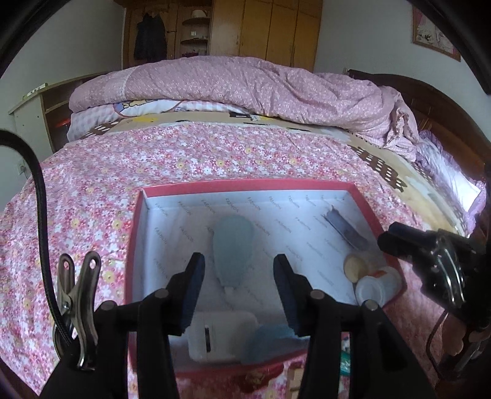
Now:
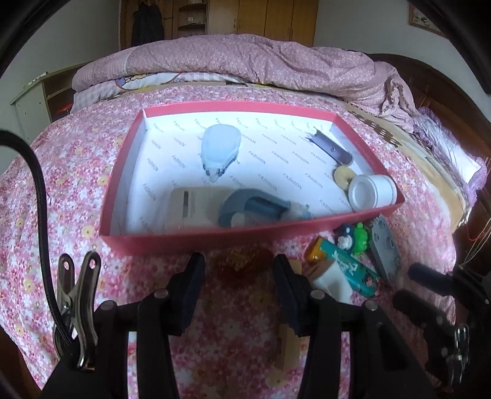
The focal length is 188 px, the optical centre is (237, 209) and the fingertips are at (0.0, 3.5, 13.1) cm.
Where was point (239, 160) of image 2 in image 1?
[253, 264]
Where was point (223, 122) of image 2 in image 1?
[234, 203]
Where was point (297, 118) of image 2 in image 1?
[312, 192]
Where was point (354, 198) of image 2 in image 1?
[360, 296]
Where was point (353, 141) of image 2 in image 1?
[367, 218]
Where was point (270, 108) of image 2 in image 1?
[284, 184]
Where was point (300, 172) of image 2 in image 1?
[313, 270]
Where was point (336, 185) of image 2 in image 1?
[346, 278]
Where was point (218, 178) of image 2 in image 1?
[234, 294]
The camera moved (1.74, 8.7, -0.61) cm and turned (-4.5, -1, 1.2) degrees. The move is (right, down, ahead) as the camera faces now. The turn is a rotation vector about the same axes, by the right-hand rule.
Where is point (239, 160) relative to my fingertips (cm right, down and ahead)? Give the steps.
In image 1: (253, 264)
Lens distortion: small
With the camera's turn undone = (253, 264) rotated by (4.5, 1, -1.2) degrees = (257, 248)
Disparity in y = 248 - 160 = 88 px
Pixels from centre = 248 - 209 = 39 px
Depth = (focal length · move down - pixels from centre · move ahead) / disparity = (188 · 8.7 - 39 · (-0.61)) / 88 = (1635.6 - (-23.79)) / 88 = 1659.39 / 88 = 18.9 cm
Right of the camera ≈ 0.2 cm
Down from the camera ≈ -5.1 cm
From the fingertips = (right, down, depth) - fingertips = (0.2, -5.1, 18.9) - (0.0, 3.5, 13.1) = (0.2, -8.6, 5.8) cm
Between the fingers? no
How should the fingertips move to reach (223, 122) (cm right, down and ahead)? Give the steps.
In image 1: (234, 203)
Lens distortion: too large to triangulate
Depth by eye ≈ 22.3 cm
Right of the camera ≈ -1.8 cm
Down from the camera ≈ -11.2 cm
From the fingertips = (right, down, depth) - fingertips = (-1.8, -11.2, 22.3) - (0.0, 3.5, 13.1) = (-1.8, -14.7, 9.2) cm
Between the fingers? no
